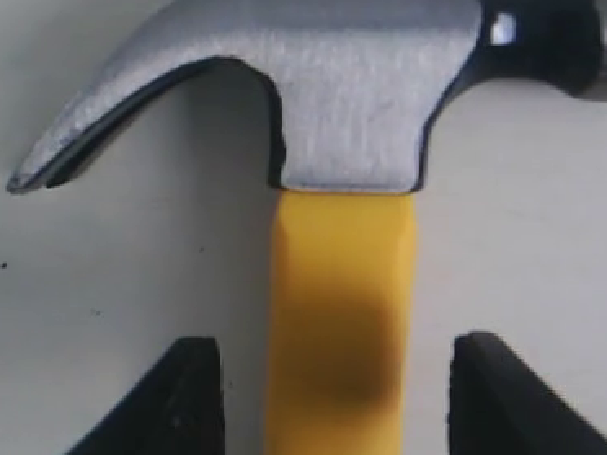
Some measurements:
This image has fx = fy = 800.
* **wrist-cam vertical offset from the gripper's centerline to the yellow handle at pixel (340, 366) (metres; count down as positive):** -0.001
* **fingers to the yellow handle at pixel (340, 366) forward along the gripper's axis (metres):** 0.007
